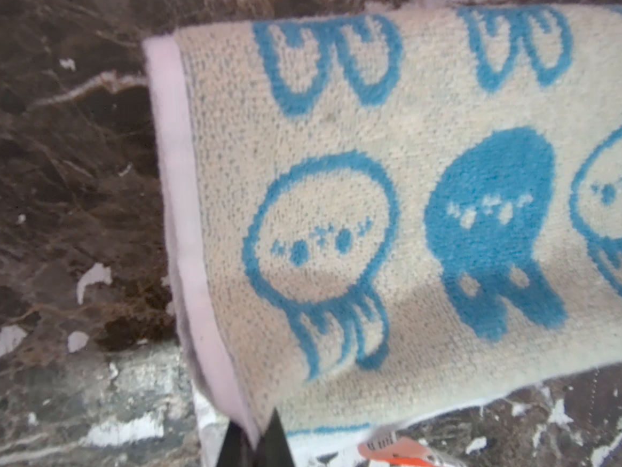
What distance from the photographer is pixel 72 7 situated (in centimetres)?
8.0

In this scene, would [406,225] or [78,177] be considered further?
[406,225]

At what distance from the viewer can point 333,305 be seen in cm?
11.0

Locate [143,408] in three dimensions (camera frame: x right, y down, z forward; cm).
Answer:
(-5.6, 5.4, 11.2)

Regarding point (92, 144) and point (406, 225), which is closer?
point (92, 144)

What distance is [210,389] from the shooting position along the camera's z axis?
90 millimetres

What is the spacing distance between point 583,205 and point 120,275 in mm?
159

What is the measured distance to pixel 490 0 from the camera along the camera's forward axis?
12.9cm

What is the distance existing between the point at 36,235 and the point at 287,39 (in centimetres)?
8.3

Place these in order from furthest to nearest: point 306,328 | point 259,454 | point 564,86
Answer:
point 564,86 → point 306,328 → point 259,454

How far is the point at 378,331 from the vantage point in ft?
0.382

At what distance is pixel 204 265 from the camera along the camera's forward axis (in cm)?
9.5

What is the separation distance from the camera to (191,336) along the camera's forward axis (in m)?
0.092

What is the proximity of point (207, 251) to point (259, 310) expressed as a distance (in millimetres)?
21

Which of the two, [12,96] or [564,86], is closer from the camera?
[12,96]

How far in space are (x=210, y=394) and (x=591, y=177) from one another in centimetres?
14.3

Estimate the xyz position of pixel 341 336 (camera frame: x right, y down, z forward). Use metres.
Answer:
(0.008, 0.028, 0.108)

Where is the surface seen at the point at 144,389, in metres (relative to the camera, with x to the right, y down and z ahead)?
(-0.055, 0.047, 0.111)

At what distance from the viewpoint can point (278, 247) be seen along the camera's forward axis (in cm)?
10.2

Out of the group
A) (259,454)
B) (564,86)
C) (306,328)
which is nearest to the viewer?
(259,454)

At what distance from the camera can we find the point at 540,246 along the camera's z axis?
142 mm

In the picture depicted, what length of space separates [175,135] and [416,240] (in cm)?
7.9

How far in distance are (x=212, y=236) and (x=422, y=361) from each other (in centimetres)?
7.4
